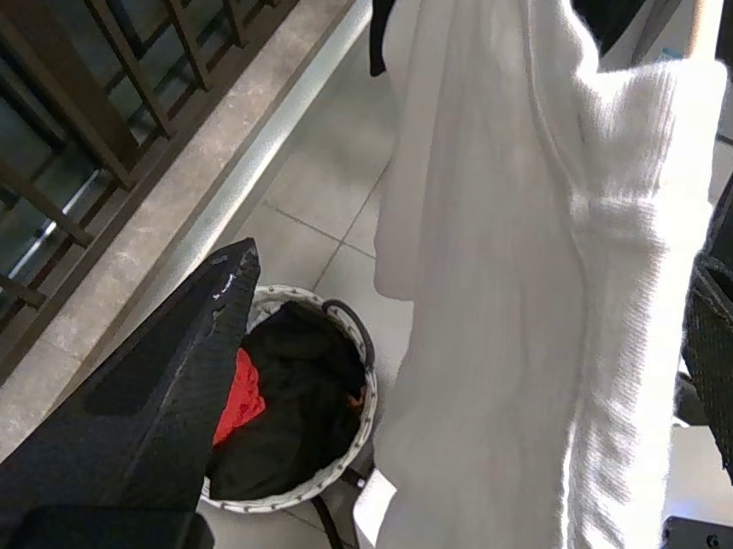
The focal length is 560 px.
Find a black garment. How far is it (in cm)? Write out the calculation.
Position in the image: (289, 442)
Edge pixels: (269, 495), (320, 312)
Size in the image = √((320 − 269)² + (495 − 312)²) = 190 px
Actual size ≈ 31.1 cm
Depth = focal length × actual size / size in the image = 560 × 31.1 / 190 = 91.7 cm
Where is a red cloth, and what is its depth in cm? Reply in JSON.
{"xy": [243, 408], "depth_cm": 89.4}
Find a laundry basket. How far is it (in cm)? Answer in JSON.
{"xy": [338, 314], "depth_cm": 95.8}
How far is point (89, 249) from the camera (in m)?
0.970
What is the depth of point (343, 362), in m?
0.962
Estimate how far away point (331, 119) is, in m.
1.521
